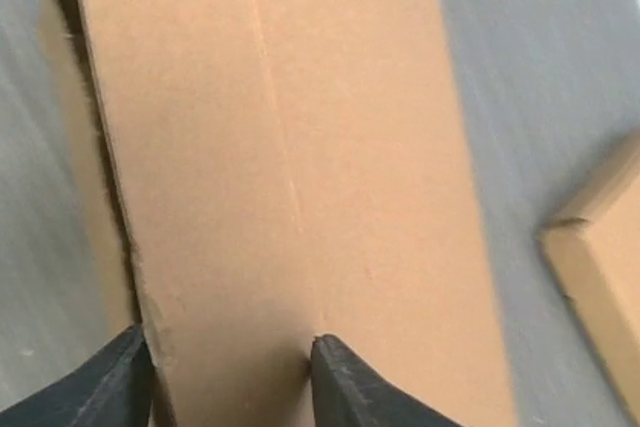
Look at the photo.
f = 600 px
Operator: which way does the cardboard @ (634, 248) need to move to get to the box @ (267, 40)? left or right?
Robot: left
Operator: Does the box @ (267, 40) have to move farther from or closer to the camera to get to the cardboard @ (634, 248)?
Robot: farther
Operator: is the cardboard @ (634, 248) down or up from the box @ (267, 40) in the photo? one word answer
Robot: down
